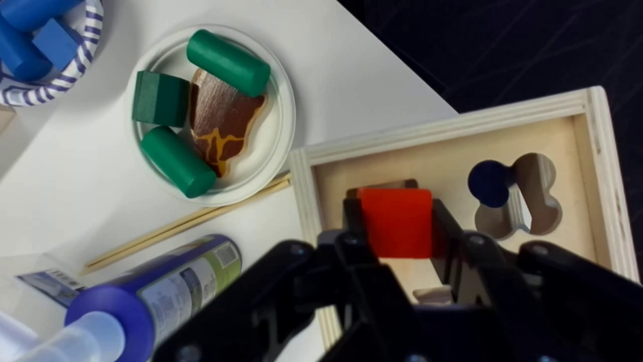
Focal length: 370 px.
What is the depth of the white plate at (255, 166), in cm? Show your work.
Actual size ≈ 15.0 cm
Edge pixels: (170, 35), (251, 195)
Apparent size = √((251 - 170)² + (195 - 35)²) = 179 px
Depth = focal length · actual size / apparent size = 370 · 15.0 / 179 = 31.0 cm
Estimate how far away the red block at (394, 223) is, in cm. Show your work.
Actual size ≈ 3.0 cm
Edge pixels: (394, 257), (395, 189)
Apparent size = √((395 - 394)² + (257 - 189)²) = 68 px
Depth = focal length · actual size / apparent size = 370 · 3.0 / 68 = 16.3 cm
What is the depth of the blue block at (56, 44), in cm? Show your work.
Actual size ≈ 3.3 cm
Edge pixels: (46, 57), (70, 28)
Apparent size = √((70 - 46)² + (57 - 28)²) = 38 px
Depth = focal length · actual size / apparent size = 370 · 3.3 / 38 = 32.1 cm
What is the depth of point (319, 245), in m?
0.13
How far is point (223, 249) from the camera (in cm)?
30.3
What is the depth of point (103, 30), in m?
0.33
